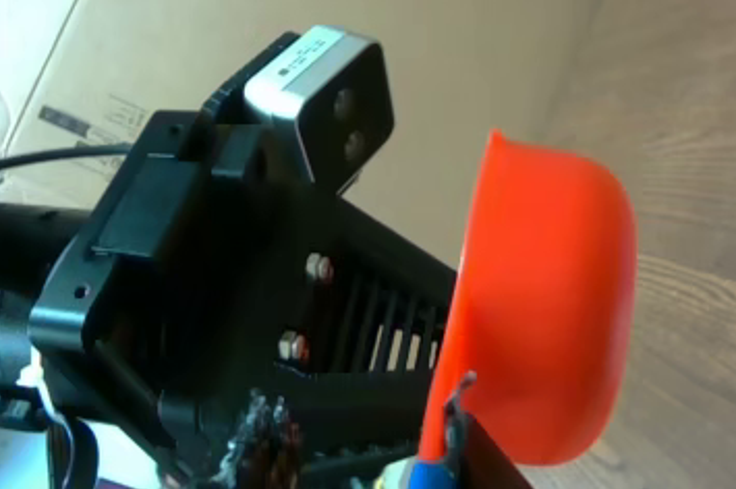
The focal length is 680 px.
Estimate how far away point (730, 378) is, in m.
0.453
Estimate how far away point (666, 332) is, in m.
0.536
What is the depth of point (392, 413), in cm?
14.1
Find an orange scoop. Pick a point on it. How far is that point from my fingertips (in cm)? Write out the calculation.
Where the fingertips would meet: pixel (370, 443), depth ≈ 9.5 cm
Orange scoop: pixel (546, 289), depth ≈ 10.2 cm
Ahead = object depth - fingertip depth = 10.2 - 9.5 = 0.7 cm
Right of the fingertips ≈ 2.7 cm
Down from the fingertips ≈ -2.1 cm
Distance = √(ahead² + right² + down²) = √(0.7² + 2.7² + (-2.1)²) = 3.5 cm
